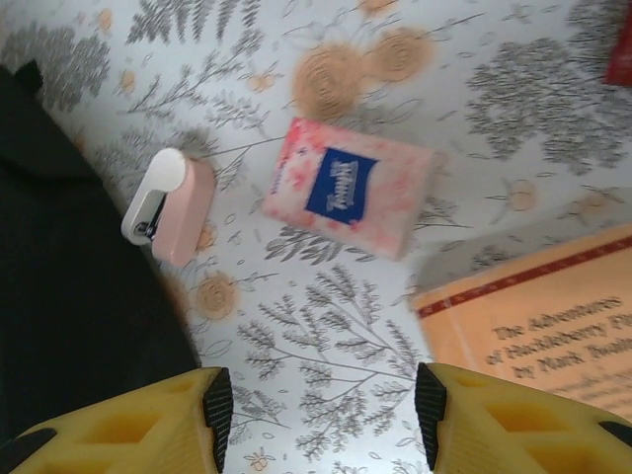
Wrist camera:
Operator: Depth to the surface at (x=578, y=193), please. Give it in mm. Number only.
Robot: 173
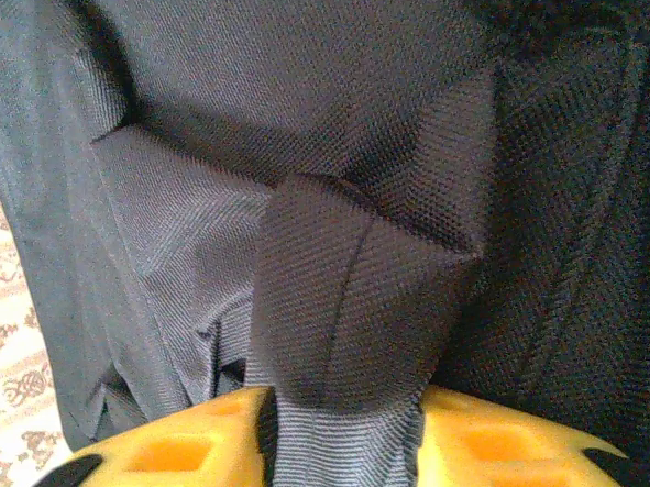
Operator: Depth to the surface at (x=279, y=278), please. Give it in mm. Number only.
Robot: 88
